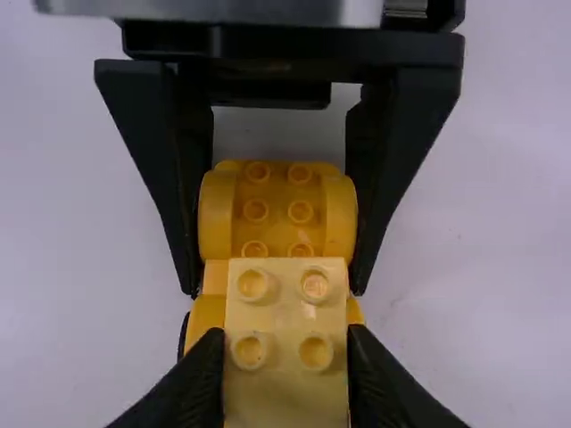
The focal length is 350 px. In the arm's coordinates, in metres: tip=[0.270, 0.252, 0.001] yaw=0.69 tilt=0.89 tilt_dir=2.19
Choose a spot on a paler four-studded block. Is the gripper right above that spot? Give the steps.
Paler four-studded block: at (286, 307)
Going straight down, the gripper lands at: (289, 346)
Error right in the picture ≈ -0.001 m
Error up in the picture ≈ 0.010 m
Picture right, in the arm's axes = (cos(yaw), sin(yaw)) = (cos(0.69), sin(0.69)) = (0.771, 0.637)
Picture up, in the arm's axes = (-sin(yaw), cos(yaw)) = (-0.637, 0.771)
Move = error right × picture right + error up × picture up = -0.001 × (0.771, 0.637) + 0.010 × (-0.637, 0.771) = (-0.007, 0.007) m
Target = tip + move = (0.270, 0.252) + (-0.007, 0.007) = (0.263, 0.259) m
Length of the move = √((-0.007)² + 0.007²) = 0.010 m
Lined up (within 0.02 m)? 0.010 < 0.02, so yes
